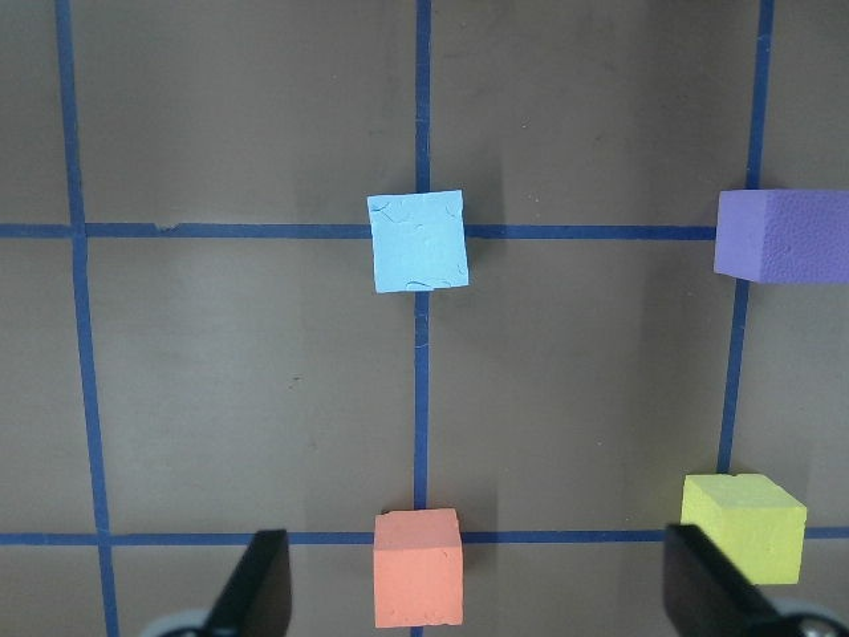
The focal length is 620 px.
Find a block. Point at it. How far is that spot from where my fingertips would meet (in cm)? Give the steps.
Where the fingertips would meet: at (472, 540), depth ≈ 16.0 cm
Block: at (417, 543), depth ≈ 42.7 cm
Forward = object depth - fingertip depth = 42.7 - 16.0 = 26.7 cm
Right of the fingertips ≈ -1.9 cm
Down from the fingertips ≈ 9.8 cm
Straight-line distance = sqrt(forward^2 + right^2 + down^2) = sqrt(26.7^2 + (-1.9)^2 + 9.8^2) = 28.5 cm
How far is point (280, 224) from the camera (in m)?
0.44
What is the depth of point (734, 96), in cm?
43.0
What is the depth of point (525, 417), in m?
0.47
